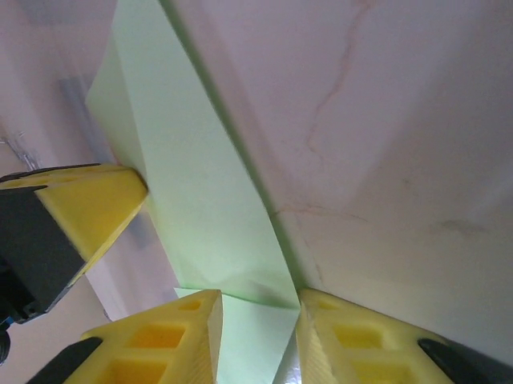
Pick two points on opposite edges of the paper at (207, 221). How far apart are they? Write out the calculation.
Physical size ≈ 13.8 cm
Edges: (113, 23), (276, 368)
Size in pixels = √((276 − 113)² + (368 − 23)²) = 382 px
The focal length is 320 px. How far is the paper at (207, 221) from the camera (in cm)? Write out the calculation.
Depth = focal length × physical size ÷ size in pixels = 320 × 13.8 ÷ 382 = 11.6 cm
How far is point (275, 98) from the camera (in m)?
0.07
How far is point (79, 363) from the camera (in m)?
0.06
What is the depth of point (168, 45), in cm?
8.9
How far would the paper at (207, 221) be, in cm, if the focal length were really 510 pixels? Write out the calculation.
Depth = focal length × physical size ÷ size in pixels = 510 × 13.8 ÷ 382 = 18.4 cm
